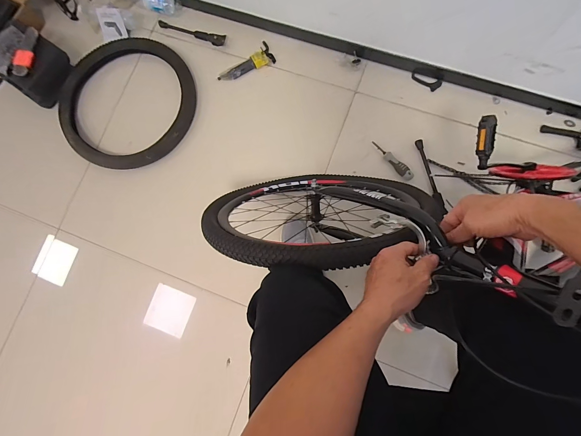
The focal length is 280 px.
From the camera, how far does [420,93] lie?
3.043 ft

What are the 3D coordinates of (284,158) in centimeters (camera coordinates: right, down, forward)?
(-2.0, -21.4, 100.6)

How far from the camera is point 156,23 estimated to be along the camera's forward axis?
1.003m

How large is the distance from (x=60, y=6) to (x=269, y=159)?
93.1 centimetres

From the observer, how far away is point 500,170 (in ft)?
2.264

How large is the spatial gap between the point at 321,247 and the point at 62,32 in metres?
1.275

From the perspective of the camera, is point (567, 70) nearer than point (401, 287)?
No

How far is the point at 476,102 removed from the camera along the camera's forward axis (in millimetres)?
907

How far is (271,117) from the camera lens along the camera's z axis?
100.2cm

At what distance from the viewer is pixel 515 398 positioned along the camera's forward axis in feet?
1.262

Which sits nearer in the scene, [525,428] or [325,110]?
[525,428]

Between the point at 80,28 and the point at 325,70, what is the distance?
91.1 cm

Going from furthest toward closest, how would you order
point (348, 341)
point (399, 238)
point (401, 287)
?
point (399, 238)
point (401, 287)
point (348, 341)

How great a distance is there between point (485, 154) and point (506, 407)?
0.474m

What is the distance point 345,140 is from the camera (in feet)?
3.131

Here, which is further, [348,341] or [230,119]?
[230,119]

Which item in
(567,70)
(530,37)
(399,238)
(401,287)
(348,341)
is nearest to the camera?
(348,341)

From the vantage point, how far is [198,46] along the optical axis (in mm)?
982

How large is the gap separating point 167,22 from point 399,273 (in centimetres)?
114.9

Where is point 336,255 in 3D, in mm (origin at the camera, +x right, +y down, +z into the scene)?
(72, 58, 436)

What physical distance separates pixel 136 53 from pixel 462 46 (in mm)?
1061

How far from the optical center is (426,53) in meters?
0.885

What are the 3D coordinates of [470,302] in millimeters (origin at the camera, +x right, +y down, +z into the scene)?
(285, 135, 447)
